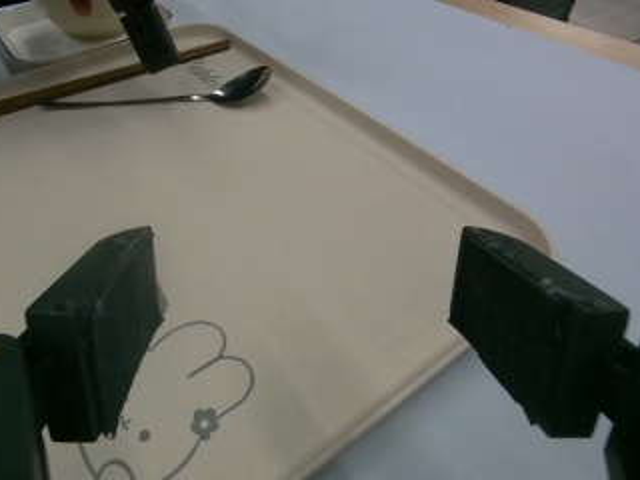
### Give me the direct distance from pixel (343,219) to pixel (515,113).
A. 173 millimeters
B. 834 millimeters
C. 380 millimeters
A

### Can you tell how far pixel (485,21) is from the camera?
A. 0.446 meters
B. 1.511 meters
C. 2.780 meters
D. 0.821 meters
A

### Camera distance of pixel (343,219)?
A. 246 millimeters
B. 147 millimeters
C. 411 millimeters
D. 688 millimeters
A

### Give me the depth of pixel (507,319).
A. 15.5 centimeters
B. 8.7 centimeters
B

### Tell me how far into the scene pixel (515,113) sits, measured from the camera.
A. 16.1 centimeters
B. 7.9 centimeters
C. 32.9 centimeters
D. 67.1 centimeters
C

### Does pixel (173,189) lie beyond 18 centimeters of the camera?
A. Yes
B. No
A

